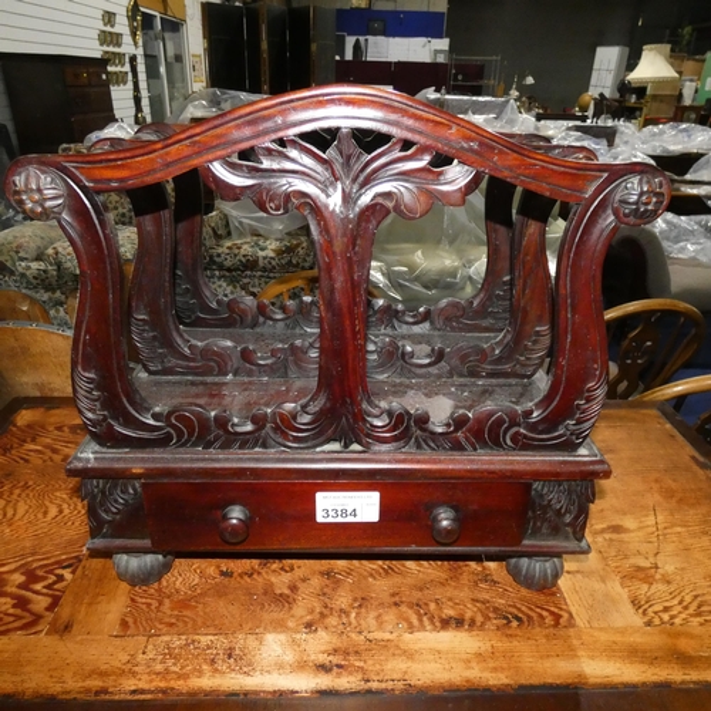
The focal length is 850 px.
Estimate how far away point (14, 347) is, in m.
1.128
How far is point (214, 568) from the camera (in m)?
0.884
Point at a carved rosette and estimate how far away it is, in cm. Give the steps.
Location: (39, 194)
Endpoints: (19, 171), (59, 215)
Span in the image = sqrt((59 - 19)^2 + (215 - 171)^2) = 59 px
True span ≈ 4.9 cm
Distance = focal length * true span / span in the image = 850 * 4.9 / 59 = 70.6 cm
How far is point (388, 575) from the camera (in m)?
0.880
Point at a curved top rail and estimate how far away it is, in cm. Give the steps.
Location: (343, 114)
Endpoints: (24, 159), (661, 177)
Span in the image = sqrt((661 - 24)^2 + (177 - 159)^2) = 637 px
True span ≈ 52.0 cm
Distance = focal length * true span / span in the image = 850 * 52.0 / 637 = 69.4 cm
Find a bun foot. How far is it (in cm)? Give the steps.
Location: (141, 568)
Endpoints: (114, 568), (172, 563)
Span in the image = sqrt((172 - 114)^2 + (568 - 563)^2) = 58 px
True span ≈ 5.8 cm
Distance = focal length * true span / span in the image = 850 * 5.8 / 58 = 85.0 cm
